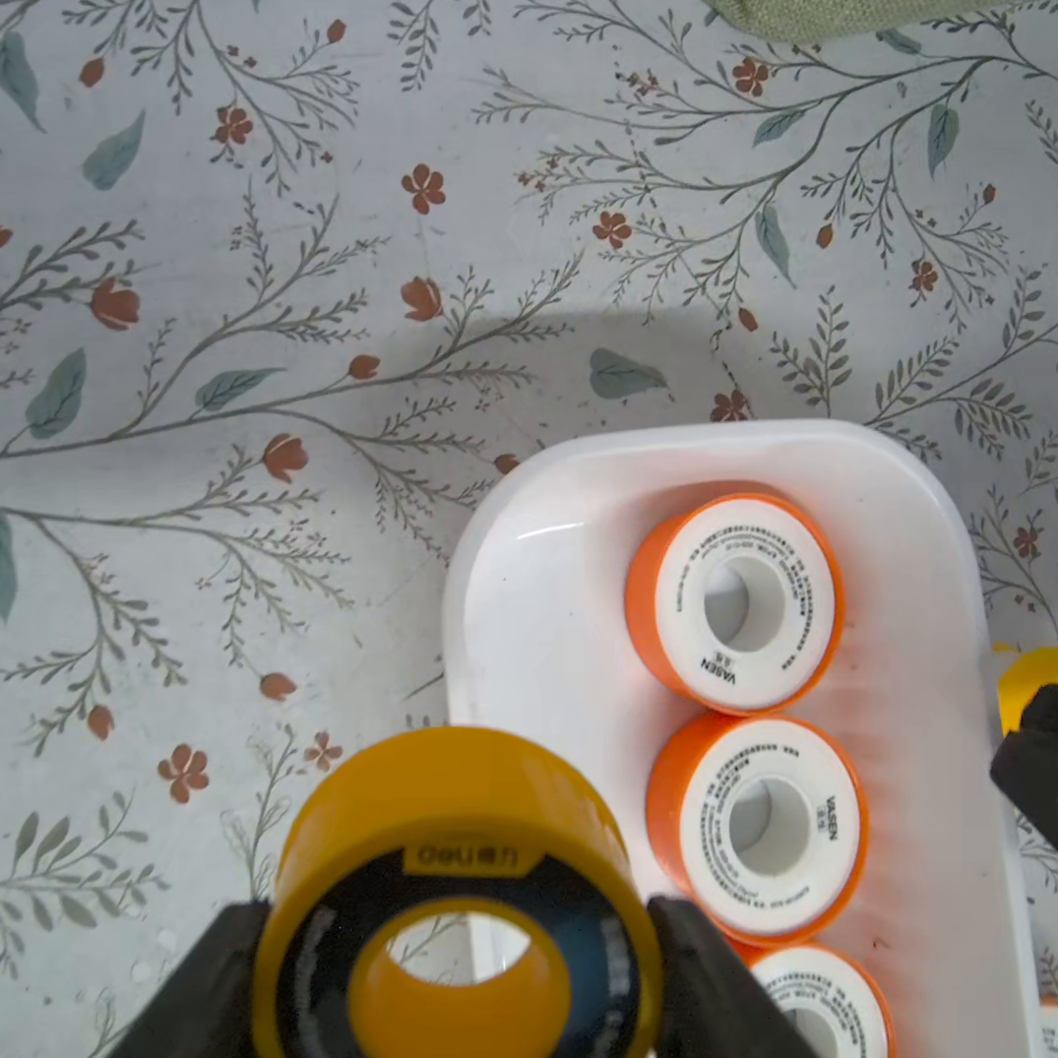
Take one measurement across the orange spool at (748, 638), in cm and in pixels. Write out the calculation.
Real size ≈ 6.9 cm
Opposite edges: (696, 509), (778, 709)
Size in pixels = √((778 - 696)² + (709 - 509)²) = 216 px
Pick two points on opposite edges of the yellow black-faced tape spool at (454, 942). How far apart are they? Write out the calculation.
Real size ≈ 4.7 cm
Opposite edges: (260, 946), (655, 938)
Size in pixels = √((655 - 260)² + (946 - 938)²) = 395 px
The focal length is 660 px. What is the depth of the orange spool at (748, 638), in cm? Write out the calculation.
Depth = focal length × real size / size in pixels = 660 × 6.9 / 216 = 21.1 cm
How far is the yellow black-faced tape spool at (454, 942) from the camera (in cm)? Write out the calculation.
Depth = focal length × real size / size in pixels = 660 × 4.7 / 395 = 7.9 cm
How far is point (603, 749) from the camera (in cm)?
23.6
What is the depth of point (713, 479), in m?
0.223
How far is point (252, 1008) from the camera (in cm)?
8.0
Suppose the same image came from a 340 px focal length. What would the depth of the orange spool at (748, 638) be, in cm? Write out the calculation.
Depth = focal length × real size / size in pixels = 340 × 6.9 / 216 = 10.9 cm
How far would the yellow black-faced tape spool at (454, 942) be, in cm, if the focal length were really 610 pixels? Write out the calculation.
Depth = focal length × real size / size in pixels = 610 × 4.7 / 395 = 7.3 cm
